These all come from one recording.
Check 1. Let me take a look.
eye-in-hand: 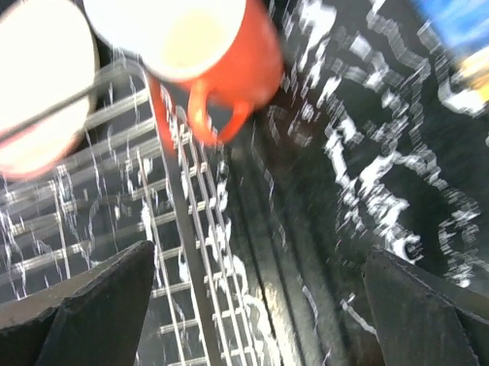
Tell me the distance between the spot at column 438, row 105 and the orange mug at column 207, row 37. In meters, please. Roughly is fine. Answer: 0.18
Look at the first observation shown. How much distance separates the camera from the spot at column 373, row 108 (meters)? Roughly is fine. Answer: 0.29
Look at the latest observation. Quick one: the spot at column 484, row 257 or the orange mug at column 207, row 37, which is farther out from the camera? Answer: orange mug at column 207, row 37
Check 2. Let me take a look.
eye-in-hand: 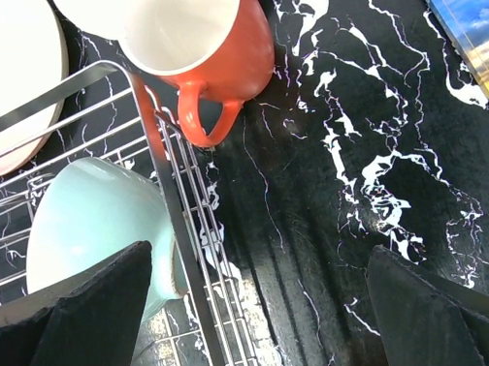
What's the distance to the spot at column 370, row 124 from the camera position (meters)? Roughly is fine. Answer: 0.28
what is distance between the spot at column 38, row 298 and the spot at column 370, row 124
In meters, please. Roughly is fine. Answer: 0.24
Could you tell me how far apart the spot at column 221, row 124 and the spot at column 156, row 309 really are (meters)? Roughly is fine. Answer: 0.13
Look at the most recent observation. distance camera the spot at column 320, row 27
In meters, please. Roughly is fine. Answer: 0.30
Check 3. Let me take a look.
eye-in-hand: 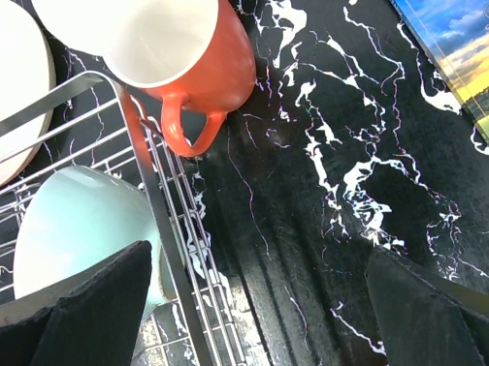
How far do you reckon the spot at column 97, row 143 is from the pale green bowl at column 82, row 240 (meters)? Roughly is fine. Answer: 0.14
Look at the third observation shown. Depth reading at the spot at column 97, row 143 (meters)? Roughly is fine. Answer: 0.32
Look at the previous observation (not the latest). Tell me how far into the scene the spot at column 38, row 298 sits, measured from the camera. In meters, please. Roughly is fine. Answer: 0.09
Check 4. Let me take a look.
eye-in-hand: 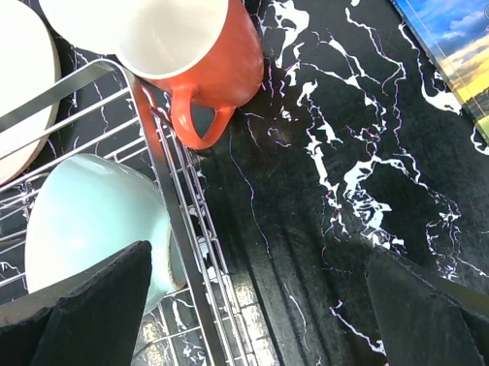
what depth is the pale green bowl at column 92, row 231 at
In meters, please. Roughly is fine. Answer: 0.20
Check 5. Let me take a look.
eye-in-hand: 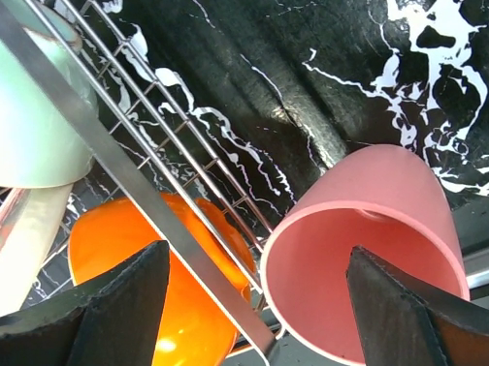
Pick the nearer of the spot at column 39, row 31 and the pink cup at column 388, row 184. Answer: pink cup at column 388, row 184
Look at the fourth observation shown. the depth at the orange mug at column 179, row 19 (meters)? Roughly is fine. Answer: 0.27
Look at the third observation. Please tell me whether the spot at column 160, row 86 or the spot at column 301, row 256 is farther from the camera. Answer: spot at column 301, row 256
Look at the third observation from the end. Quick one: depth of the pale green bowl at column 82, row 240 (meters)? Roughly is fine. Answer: 0.20
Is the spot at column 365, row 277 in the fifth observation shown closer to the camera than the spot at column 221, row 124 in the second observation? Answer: yes
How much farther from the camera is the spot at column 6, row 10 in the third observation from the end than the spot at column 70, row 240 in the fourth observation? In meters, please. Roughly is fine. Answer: 0.21
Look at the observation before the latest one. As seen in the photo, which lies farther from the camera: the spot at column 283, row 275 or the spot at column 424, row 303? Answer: spot at column 283, row 275
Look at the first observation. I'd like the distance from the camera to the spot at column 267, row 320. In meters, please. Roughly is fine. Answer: 0.30
